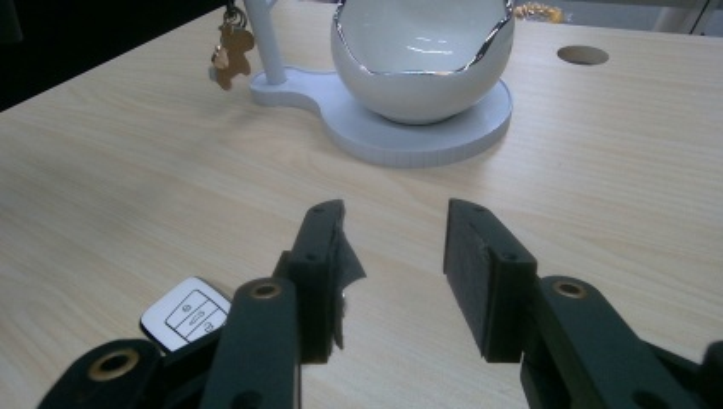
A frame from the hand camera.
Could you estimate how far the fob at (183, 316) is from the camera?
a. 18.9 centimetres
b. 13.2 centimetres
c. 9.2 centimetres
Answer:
a
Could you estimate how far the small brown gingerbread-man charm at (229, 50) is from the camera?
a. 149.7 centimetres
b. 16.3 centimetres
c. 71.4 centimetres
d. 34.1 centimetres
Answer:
d
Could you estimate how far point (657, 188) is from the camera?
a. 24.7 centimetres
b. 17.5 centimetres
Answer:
a
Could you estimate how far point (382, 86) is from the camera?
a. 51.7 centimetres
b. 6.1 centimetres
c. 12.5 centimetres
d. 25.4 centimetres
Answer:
d
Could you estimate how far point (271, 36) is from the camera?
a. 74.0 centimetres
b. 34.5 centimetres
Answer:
b
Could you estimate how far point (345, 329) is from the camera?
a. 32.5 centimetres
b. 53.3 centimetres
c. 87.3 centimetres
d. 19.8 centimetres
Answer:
d
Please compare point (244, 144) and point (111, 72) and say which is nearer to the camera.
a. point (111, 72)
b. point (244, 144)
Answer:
b
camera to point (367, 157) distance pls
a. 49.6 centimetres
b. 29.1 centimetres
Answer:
b
